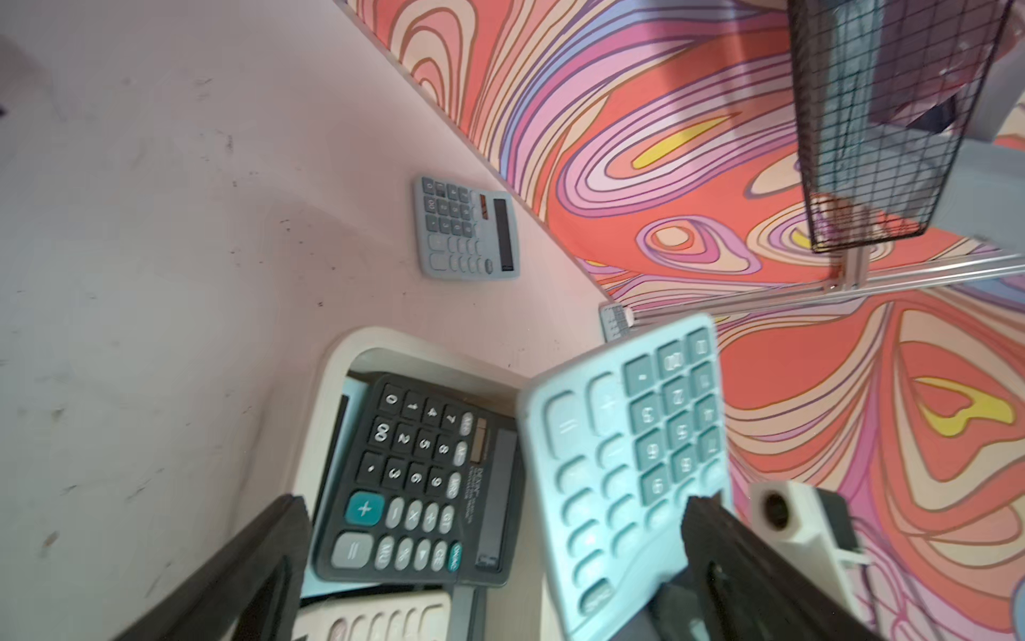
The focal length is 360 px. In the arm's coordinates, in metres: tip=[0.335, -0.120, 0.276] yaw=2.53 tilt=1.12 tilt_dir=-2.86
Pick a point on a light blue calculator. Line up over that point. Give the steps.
Light blue calculator: at (621, 417)
Spot straight below the gripper: (311, 484)
Error right in the picture ~ 0.076 m
Error up in the picture ~ 0.027 m
Picture right, in the arm's axes = (cos(yaw), sin(yaw)) = (cos(2.53), sin(2.53)) = (-0.819, 0.574)
Picture up, in the arm's axes = (-sin(yaw), cos(yaw)) = (-0.574, -0.819)
Move = error right * picture right + error up * picture up = 0.076 * (-0.819, 0.574) + 0.027 * (-0.574, -0.819) = (-0.078, 0.022) m
New position = tip + move = (0.335, -0.120) + (-0.078, 0.022) = (0.257, -0.098) m
Distance to move = sqrt((-0.078)**2 + 0.022**2) = 0.081 m
Lined up before moving (within 0.02 m)? 0.081 >= 0.02, so no
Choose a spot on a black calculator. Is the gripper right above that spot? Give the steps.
Black calculator: at (425, 497)
Spot straight below the gripper: (311, 484)
Error right in the picture ~ 0.099 m
Error up in the picture ~ -0.019 m
Picture right, in the arm's axes = (cos(yaw), sin(yaw)) = (cos(2.53), sin(2.53)) = (-0.819, 0.574)
Picture up, in the arm's axes = (-sin(yaw), cos(yaw)) = (-0.574, -0.819)
Move = error right * picture right + error up * picture up = 0.099 * (-0.819, 0.574) + (-0.019) * (-0.574, -0.819) = (-0.070, 0.072) m
New position = tip + move = (0.335, -0.120) + (-0.070, 0.072) = (0.265, -0.048) m
Distance to move = sqrt((-0.070)**2 + 0.072**2) = 0.100 m
Lined up (within 0.02 m)? 0.100 >= 0.02, so no
